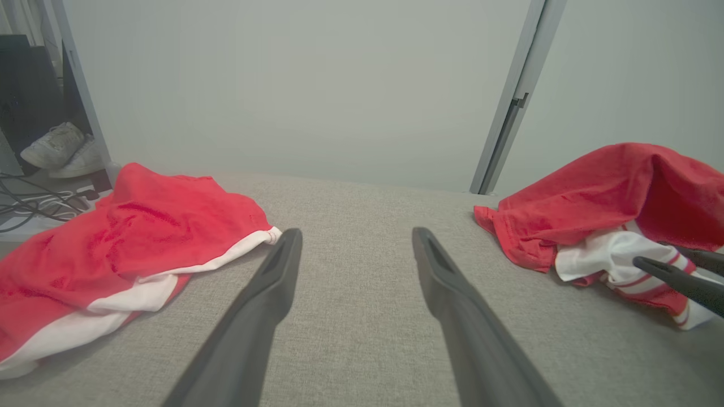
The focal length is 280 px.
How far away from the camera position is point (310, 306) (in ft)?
0.717

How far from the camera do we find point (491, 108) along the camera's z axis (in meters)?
0.642

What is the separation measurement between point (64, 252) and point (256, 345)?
9.31 inches

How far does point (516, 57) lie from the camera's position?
587mm

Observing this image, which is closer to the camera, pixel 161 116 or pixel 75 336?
pixel 75 336

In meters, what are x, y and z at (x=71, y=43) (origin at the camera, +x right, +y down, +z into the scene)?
(-0.623, -0.374, 0.553)

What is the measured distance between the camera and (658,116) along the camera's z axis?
0.639 m

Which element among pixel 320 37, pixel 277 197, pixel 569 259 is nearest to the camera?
pixel 569 259

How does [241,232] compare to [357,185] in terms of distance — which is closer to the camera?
[241,232]

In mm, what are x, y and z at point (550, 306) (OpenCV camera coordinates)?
(166, 79, 239)

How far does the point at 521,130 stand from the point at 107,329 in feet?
2.640

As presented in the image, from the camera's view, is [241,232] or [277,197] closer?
[241,232]

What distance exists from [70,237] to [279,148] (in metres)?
0.511

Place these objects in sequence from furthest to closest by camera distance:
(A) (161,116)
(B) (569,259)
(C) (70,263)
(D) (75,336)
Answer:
1. (A) (161,116)
2. (B) (569,259)
3. (C) (70,263)
4. (D) (75,336)

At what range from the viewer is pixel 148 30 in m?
0.548

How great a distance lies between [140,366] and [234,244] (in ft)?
0.360

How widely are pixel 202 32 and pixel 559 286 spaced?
0.743 m

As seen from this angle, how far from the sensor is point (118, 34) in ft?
1.803

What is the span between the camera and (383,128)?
0.664 meters

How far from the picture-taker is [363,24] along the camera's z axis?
55.5cm

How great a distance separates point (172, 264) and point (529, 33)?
0.745 m

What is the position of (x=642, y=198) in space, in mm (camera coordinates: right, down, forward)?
(260, -17, 245)

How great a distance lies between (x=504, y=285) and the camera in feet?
0.838
